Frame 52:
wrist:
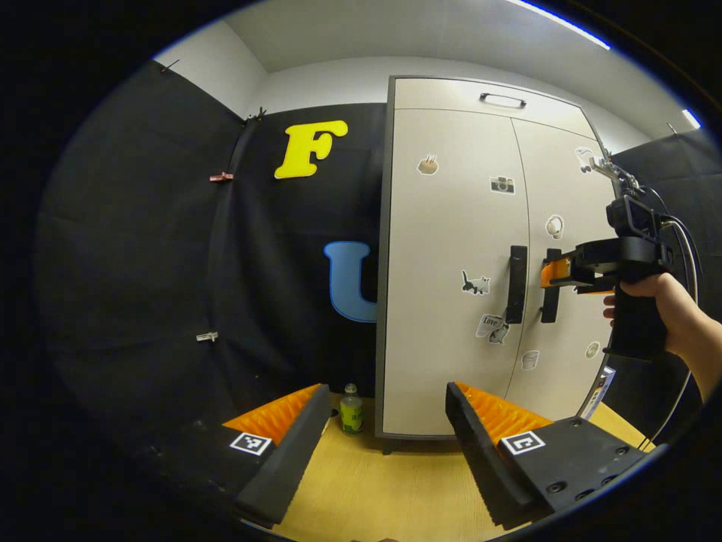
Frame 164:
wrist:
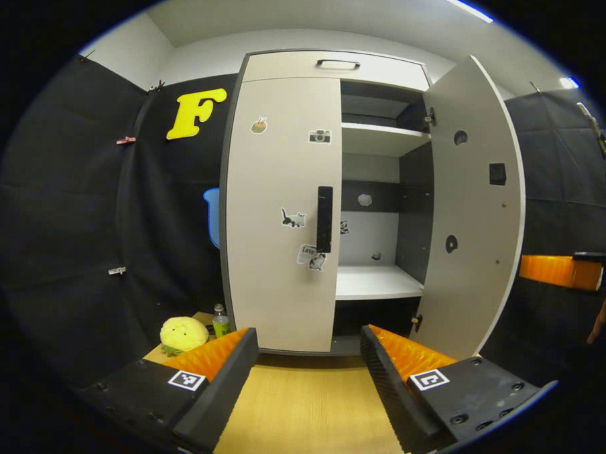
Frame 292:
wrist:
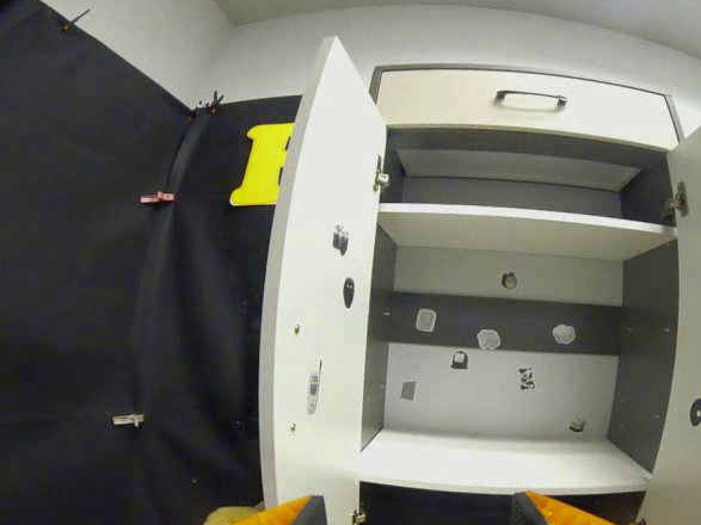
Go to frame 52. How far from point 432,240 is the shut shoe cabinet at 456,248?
Approximately 4.6 cm.

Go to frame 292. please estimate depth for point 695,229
Approximately 37.4 cm.

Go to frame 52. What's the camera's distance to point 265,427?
Approximately 8.8 cm.

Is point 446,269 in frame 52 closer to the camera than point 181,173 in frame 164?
Yes.

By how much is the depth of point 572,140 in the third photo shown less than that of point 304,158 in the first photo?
33.0 cm.

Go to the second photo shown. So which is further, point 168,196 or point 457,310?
Point 168,196.

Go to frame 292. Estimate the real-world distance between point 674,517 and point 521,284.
Approximately 57.3 cm.

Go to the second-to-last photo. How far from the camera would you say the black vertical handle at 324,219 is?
Approximately 41.7 cm.

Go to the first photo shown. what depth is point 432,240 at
Approximately 39.7 cm.

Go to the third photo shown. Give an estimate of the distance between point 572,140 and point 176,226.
Approximately 100.3 cm.

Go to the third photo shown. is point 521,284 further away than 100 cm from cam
No.

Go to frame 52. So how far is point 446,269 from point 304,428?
Approximately 35.8 cm.

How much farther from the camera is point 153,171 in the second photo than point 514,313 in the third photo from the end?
47.0 cm.

